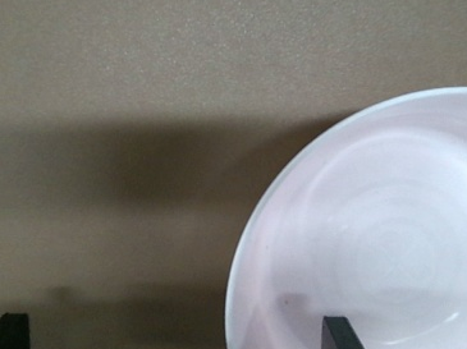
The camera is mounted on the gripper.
am i left of the pink bowl at (434, 248) Yes.
From the camera's perspective on the wrist, up or down to point at the pink bowl at (434, 248)? Up.
